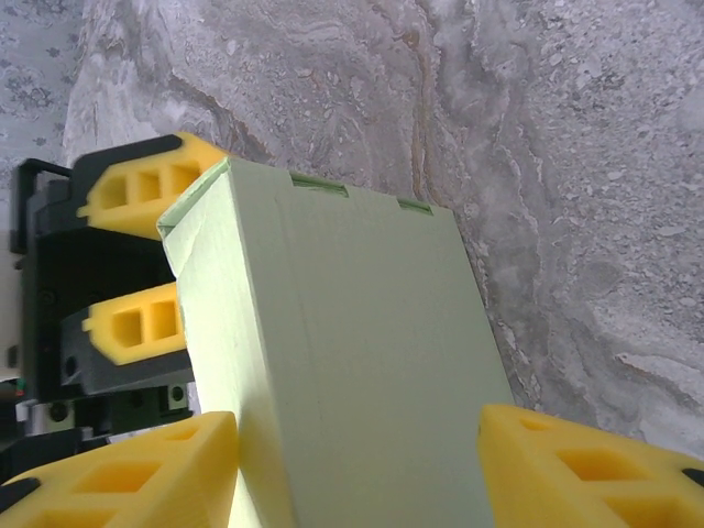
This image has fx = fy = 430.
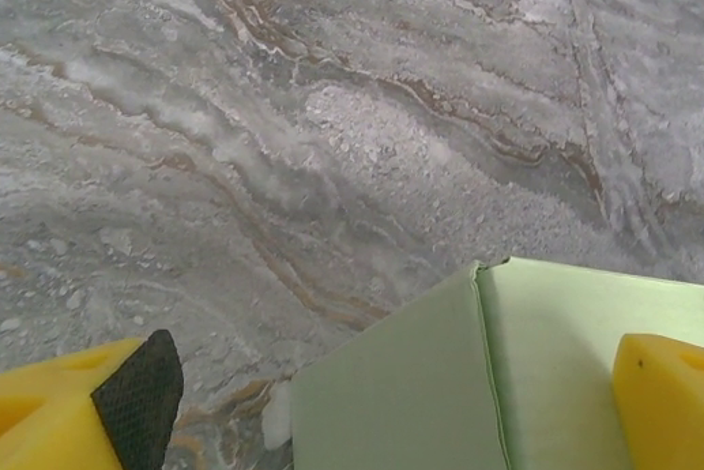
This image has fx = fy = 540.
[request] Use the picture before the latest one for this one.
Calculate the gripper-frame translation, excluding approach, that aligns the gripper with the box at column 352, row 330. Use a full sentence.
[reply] The in-plane displacement between the gripper axis and the box at column 352, row 330 amounts to 0.1 centimetres to the left and 1.2 centimetres up.
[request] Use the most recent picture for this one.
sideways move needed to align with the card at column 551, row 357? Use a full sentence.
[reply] The side offset from the fingertips to the card at column 551, row 357 works out to 2.7 centimetres to the right.
